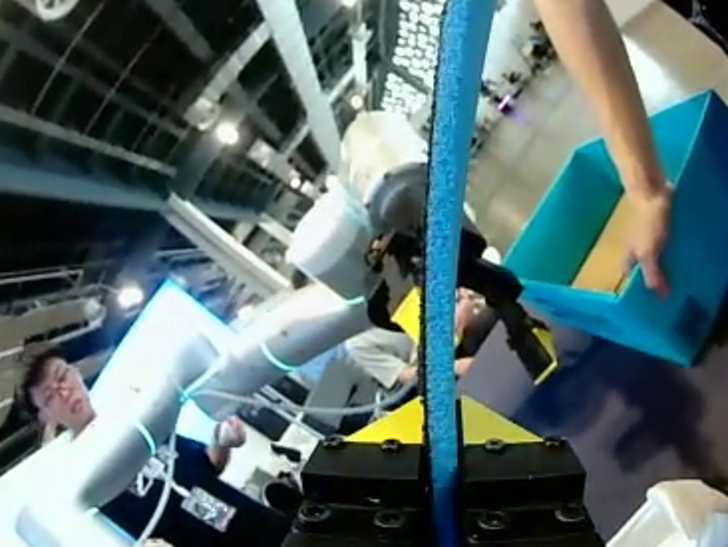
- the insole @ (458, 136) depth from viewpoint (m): 0.07
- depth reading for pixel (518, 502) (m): 0.07
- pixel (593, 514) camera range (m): 0.35
